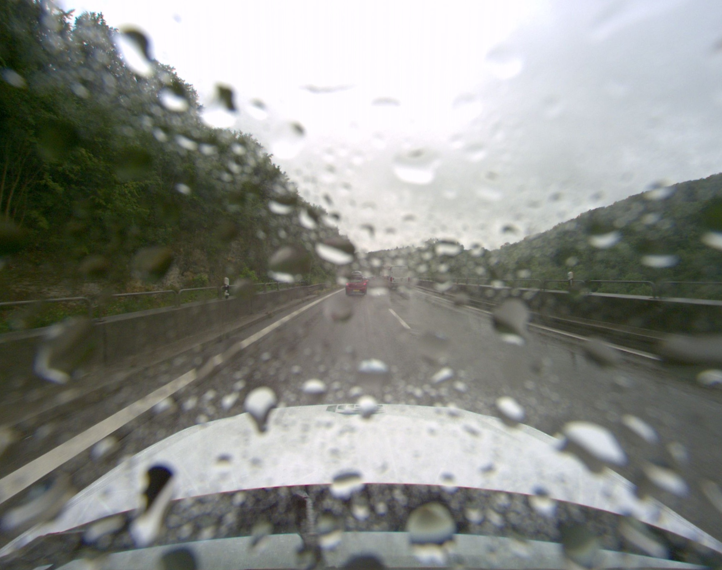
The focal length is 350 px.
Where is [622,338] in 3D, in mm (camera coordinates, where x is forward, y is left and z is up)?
(8192, -5999, -1203)

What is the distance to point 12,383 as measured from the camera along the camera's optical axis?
387 centimetres

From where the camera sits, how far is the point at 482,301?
1782 centimetres

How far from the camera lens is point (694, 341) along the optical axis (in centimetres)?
693

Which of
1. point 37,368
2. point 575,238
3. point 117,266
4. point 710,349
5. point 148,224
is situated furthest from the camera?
point 148,224

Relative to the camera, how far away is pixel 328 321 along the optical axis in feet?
38.3

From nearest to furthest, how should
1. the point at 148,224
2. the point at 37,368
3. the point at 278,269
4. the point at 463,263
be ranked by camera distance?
the point at 37,368 < the point at 148,224 < the point at 278,269 < the point at 463,263

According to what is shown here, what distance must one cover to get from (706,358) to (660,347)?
2.83 ft

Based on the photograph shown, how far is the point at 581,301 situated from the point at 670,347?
3.91 metres

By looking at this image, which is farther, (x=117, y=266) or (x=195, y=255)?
(x=195, y=255)

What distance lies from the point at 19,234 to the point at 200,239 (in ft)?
34.4

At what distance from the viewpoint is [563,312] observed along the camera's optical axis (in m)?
11.7

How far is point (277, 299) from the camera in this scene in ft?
55.1

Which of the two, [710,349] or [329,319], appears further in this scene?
[329,319]

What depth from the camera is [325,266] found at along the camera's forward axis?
200 feet

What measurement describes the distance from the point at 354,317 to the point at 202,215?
14.6 meters

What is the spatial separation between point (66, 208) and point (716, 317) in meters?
27.3

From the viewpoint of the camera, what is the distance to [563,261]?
37.1 ft

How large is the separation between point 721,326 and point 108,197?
2710 centimetres

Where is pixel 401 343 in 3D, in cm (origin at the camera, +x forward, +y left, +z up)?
(779, -90, -128)

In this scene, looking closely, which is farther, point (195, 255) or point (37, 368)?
point (195, 255)

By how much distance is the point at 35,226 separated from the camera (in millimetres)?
18503

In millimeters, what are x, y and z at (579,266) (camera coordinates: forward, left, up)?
(11149, -6874, 589)
